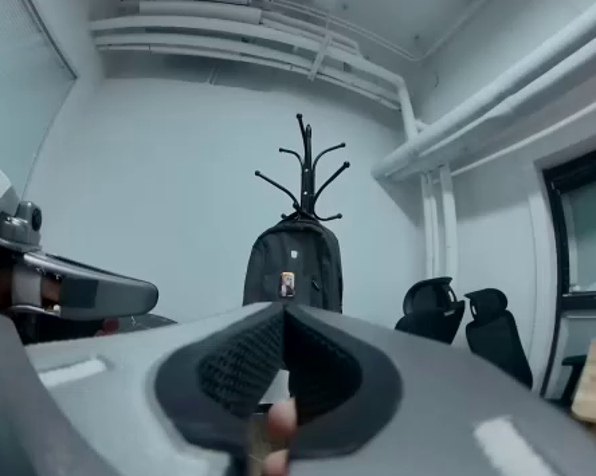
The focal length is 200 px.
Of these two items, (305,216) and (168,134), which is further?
(168,134)

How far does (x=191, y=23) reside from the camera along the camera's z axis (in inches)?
32.85

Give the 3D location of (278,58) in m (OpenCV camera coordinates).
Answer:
(-0.138, -1.407, 1.213)

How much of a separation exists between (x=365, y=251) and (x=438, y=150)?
37.22 inches

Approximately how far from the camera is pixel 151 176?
3.948ft

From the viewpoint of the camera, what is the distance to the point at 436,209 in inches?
57.47

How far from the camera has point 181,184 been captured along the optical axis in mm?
1270

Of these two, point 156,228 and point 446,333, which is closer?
point 446,333

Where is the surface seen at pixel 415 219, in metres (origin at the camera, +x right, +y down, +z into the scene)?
(1.151, -0.154, 1.847)

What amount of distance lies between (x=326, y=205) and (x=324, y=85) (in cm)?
127.0

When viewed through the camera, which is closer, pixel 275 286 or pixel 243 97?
pixel 275 286

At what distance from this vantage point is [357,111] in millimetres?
1753

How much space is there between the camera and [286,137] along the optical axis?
4.979 feet

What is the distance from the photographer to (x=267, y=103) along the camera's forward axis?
1.489 metres

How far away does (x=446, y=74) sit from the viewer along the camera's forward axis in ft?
3.846

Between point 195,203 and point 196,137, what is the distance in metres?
0.526

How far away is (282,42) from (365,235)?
1.679 meters

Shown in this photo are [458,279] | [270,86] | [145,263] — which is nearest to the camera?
[145,263]

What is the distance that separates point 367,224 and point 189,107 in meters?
1.773

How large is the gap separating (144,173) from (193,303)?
0.993 m

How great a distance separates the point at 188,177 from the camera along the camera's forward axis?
1284mm

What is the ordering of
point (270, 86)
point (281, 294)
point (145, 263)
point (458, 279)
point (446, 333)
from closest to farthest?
point (281, 294) → point (446, 333) → point (145, 263) → point (458, 279) → point (270, 86)

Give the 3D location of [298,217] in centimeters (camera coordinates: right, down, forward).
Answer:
(0.2, -6.6, 66.7)
